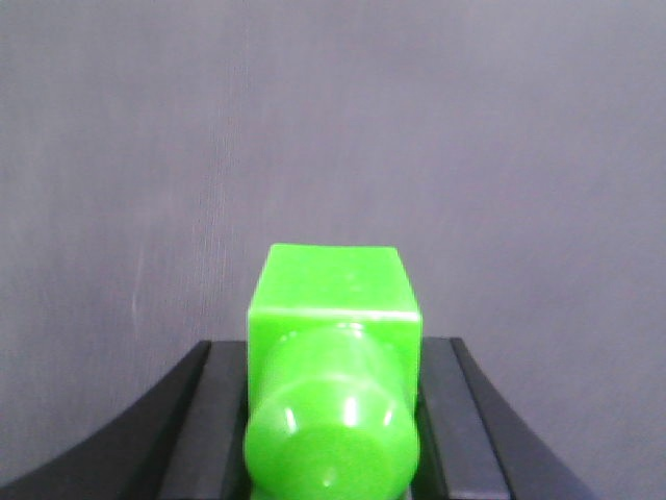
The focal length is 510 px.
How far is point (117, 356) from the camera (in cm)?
31.2
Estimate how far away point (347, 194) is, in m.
0.395
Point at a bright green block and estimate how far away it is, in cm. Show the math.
Pixel: (334, 317)
Edges: (249, 371), (417, 374)
Size in the image = sqrt((417 - 249)**2 + (374 - 371)**2) = 168 px
Actual size ~ 3.1 cm
Depth = focal length * actual size / size in the image = 510 * 3.1 / 168 = 9.4 cm
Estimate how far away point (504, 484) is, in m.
0.071
